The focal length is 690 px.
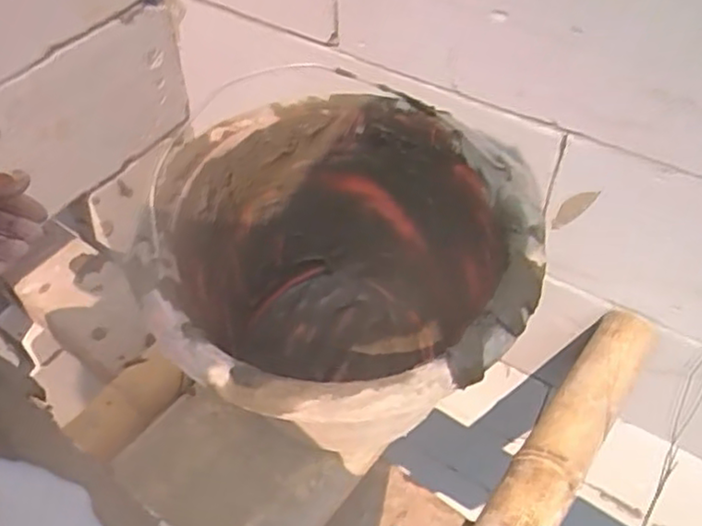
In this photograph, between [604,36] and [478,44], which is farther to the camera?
[478,44]

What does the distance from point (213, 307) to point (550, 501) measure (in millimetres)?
347

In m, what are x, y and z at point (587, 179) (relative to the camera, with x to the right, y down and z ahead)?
(0.236, -0.083, 0.686)

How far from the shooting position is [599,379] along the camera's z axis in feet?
2.310

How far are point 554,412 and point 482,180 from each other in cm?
28.1

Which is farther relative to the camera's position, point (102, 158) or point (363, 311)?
point (102, 158)

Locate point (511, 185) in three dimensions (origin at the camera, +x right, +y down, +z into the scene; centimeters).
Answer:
(11.6, -5.6, 49.6)

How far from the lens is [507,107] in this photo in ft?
2.238

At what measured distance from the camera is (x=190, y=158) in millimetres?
530

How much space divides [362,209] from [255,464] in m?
0.244

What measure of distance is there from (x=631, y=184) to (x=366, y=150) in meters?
0.264

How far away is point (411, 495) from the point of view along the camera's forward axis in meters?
0.689

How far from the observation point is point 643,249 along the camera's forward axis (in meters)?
0.700

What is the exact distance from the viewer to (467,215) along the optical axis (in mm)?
572

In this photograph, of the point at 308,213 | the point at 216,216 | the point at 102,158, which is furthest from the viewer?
the point at 102,158

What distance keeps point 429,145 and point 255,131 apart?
14.4 cm

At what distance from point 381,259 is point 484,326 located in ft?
0.808

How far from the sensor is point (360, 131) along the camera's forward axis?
587 mm

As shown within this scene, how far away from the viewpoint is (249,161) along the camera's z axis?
0.578 metres

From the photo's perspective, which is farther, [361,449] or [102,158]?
[102,158]

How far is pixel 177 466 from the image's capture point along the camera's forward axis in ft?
1.917

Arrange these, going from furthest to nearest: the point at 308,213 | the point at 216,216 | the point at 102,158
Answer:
the point at 102,158, the point at 308,213, the point at 216,216

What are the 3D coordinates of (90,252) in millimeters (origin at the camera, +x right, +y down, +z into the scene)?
(-359, -15, 941)
